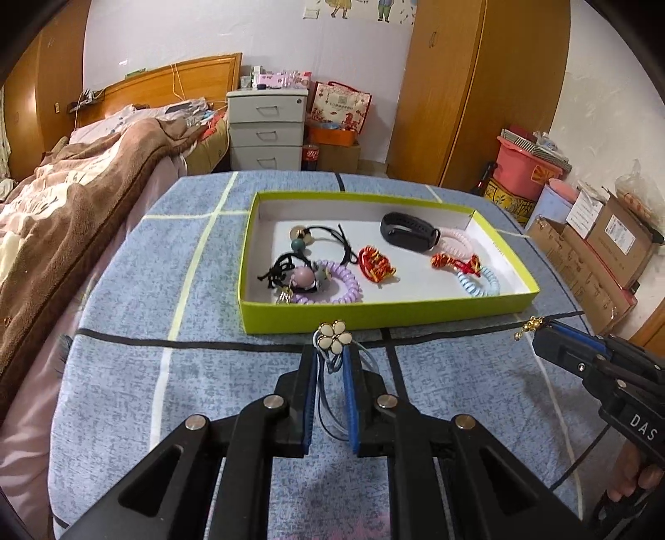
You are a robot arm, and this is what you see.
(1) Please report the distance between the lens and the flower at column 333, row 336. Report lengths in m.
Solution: approximately 0.124 m
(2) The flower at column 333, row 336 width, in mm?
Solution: approximately 17 mm
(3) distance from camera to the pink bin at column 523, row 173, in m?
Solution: approximately 0.739 m
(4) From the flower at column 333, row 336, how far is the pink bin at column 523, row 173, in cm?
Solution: approximately 111.0 cm
